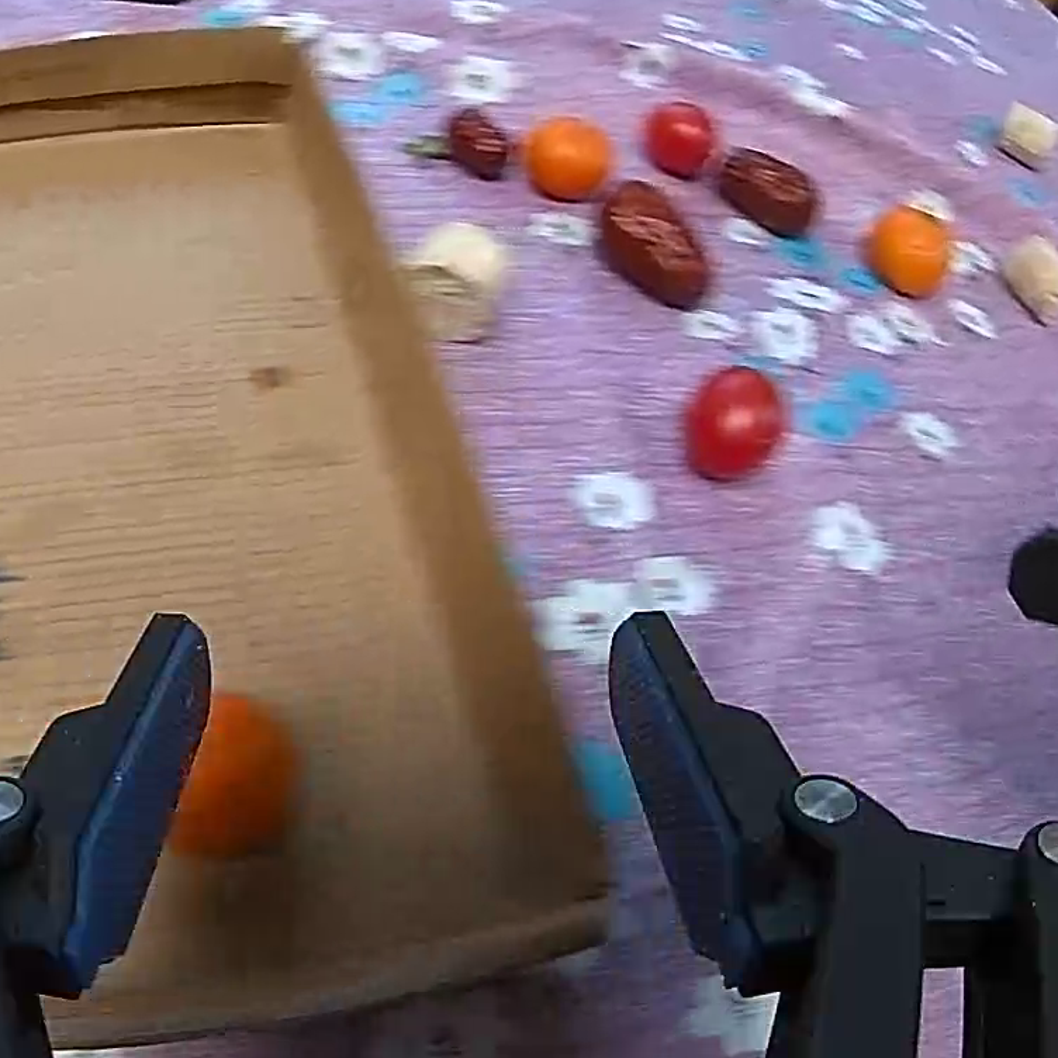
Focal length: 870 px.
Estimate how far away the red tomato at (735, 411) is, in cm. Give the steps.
Physical size ≈ 3.0 cm
Endpoints: (735, 367), (735, 479)
Size in pixels = 479 - 367 = 112 px
Distance from the camera = focal length × physical size / size in pixels = 870 × 3.0 / 112 = 23.3 cm
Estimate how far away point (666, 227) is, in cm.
27.0
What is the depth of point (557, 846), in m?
0.150
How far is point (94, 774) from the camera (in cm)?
8.1
